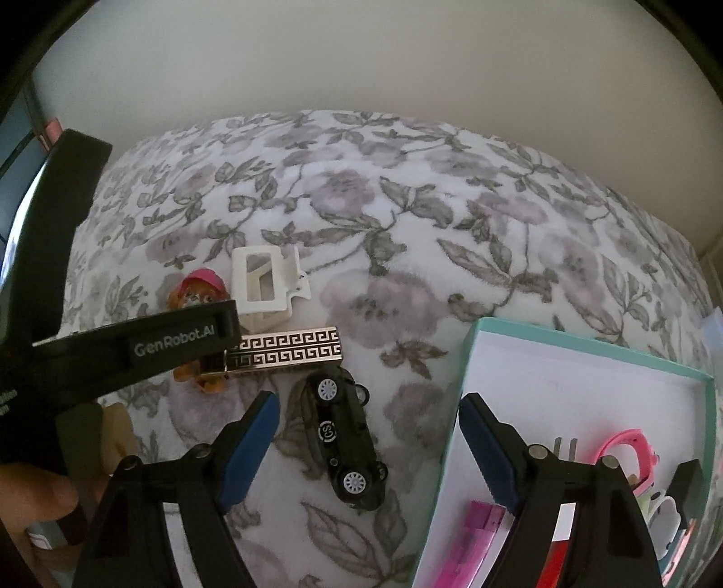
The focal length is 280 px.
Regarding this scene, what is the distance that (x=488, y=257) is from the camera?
0.188 meters

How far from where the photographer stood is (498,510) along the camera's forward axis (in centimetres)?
10.6

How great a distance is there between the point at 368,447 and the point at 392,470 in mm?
31

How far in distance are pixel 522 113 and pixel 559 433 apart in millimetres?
382

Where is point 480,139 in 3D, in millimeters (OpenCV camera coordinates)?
(142, -225, 274)

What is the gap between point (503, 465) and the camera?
0.065 meters

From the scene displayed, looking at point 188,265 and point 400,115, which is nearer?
point 188,265

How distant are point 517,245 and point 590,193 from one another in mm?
185

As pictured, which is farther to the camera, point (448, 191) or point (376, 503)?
point (448, 191)

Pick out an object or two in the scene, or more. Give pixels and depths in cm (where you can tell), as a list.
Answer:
- dog (199,290): 15.5 cm
- white clip (266,285): 16.2 cm
- teal-rimmed box (587,358): 13.8 cm
- patterned metal bar (289,351): 14.5 cm
- black toy car (343,439): 11.4 cm
- pink band (628,446)

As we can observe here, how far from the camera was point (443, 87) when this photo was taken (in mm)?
269

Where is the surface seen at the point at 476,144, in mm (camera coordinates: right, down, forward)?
(131, -207, 266)

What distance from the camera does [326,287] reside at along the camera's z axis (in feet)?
0.604

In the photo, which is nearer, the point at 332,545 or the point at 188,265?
the point at 332,545

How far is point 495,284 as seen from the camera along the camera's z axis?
0.178 m

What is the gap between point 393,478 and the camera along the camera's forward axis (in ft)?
0.429

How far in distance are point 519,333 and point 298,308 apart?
0.136 metres

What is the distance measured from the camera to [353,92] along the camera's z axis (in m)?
0.311
